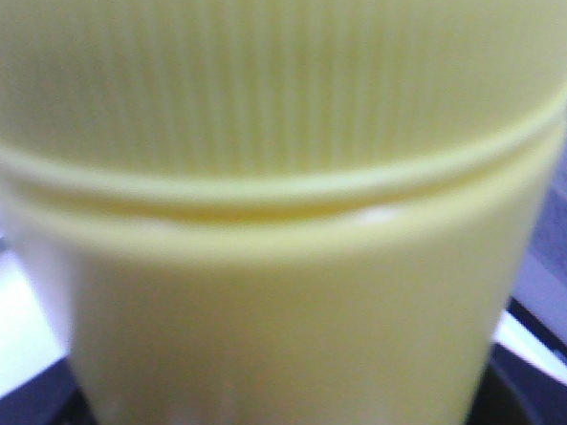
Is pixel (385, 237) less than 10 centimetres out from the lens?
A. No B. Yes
B
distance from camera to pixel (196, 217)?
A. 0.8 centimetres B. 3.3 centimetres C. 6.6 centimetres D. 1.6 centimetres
C
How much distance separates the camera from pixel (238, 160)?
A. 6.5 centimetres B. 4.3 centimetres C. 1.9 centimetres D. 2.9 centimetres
A
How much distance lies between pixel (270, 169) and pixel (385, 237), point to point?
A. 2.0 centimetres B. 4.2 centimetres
A
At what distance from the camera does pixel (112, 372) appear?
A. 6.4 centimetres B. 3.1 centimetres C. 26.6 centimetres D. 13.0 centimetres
A
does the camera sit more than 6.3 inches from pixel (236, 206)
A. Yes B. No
B
